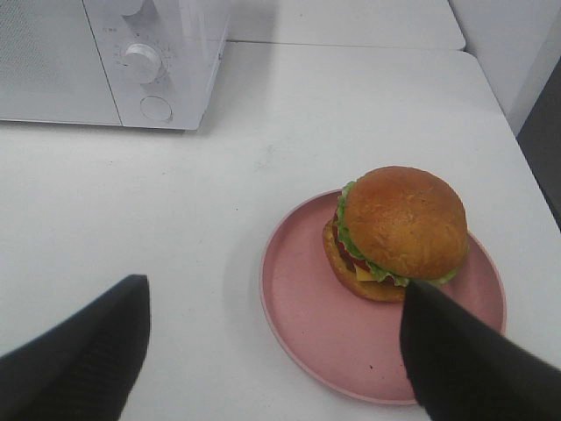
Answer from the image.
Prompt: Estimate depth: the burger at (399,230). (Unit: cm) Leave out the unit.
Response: 31.2

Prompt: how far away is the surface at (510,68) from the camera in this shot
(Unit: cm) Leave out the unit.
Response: 56.8

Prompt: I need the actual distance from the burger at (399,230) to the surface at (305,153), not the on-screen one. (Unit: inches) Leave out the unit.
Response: 9.0

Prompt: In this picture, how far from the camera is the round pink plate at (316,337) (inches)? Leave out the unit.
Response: 14.1

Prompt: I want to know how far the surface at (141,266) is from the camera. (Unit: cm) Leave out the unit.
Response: 41.6

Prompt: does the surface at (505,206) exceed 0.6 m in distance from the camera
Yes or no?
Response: No

